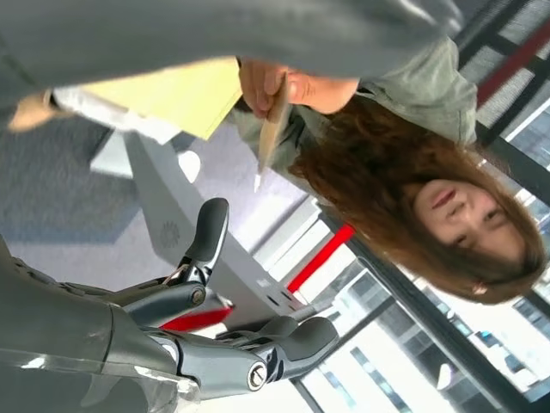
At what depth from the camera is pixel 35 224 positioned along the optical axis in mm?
1391

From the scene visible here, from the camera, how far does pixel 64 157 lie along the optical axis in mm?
1279

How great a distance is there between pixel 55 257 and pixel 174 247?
738mm

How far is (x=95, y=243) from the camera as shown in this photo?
5.647 feet

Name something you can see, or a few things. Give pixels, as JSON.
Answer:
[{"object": "card", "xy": [273, 129]}]

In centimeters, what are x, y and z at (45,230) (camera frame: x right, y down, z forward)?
(-95.3, 9.8, 144.6)

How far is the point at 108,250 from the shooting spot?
1.83 m

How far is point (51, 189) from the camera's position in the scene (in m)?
1.33

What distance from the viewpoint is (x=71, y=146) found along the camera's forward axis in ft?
4.15

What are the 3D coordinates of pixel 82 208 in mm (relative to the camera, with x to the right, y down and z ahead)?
(-821, 9, 1499)

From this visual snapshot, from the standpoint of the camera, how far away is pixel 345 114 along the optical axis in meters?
0.65

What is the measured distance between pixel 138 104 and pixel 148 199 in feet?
3.00

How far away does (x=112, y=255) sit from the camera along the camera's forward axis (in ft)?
6.17
